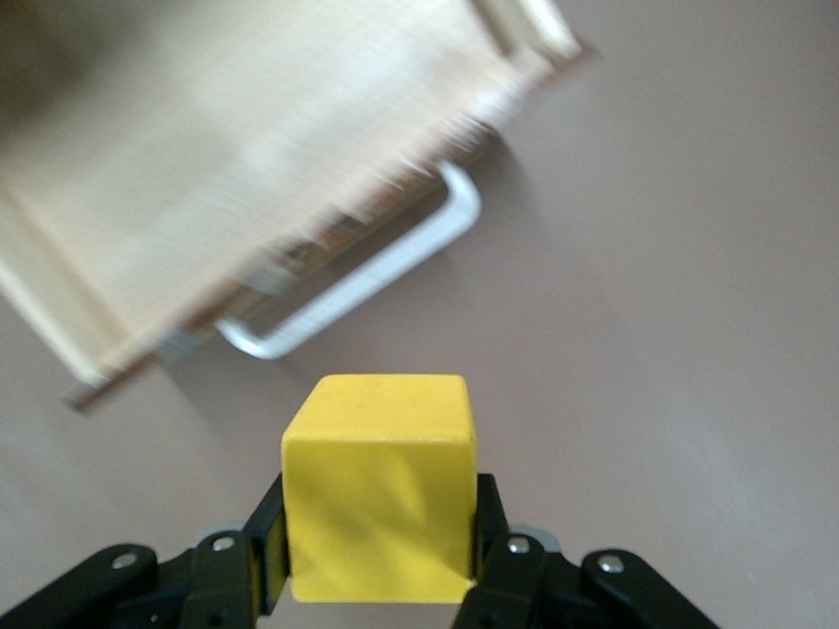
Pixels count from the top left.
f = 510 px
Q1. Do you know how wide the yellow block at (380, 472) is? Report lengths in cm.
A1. around 4.8 cm

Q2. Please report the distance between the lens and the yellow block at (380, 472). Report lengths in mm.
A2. around 127 mm

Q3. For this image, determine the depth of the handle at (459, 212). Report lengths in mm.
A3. around 290 mm

